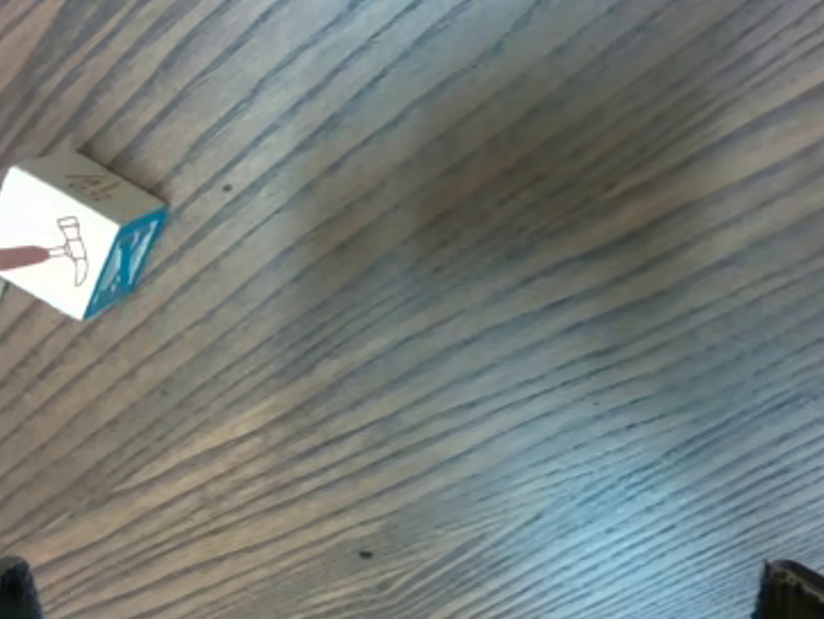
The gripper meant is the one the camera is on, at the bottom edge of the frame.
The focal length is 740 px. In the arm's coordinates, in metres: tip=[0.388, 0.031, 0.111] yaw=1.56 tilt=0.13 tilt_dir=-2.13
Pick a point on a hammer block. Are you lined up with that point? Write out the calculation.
Hammer block: pixel (76, 221)
Spot straight below the gripper: (442, 305)
Offset right in the image: about -0.088 m
Offset up in the image: about 0.027 m
Image right, in the arm's axes = (cos(yaw), sin(yaw)) = (cos(1.56), sin(1.56)) = (0.011, 1.000)
Image up, in the arm's axes = (-sin(yaw), cos(yaw)) = (-1.000, 0.011)
Move = offset right * image right + offset up * image up = -0.088 * (0.011, 1.000) + 0.027 * (-1.000, 0.011) = (-0.028, -0.088) m
Target = tip + move = (0.388, 0.031) + (-0.028, -0.088) = (0.360, -0.057) m
Distance to move = sqrt((-0.028)^2 + (-0.088)^2) = 0.092 m
Lined up (within 0.02 m)? 0.092 >= 0.02, so no
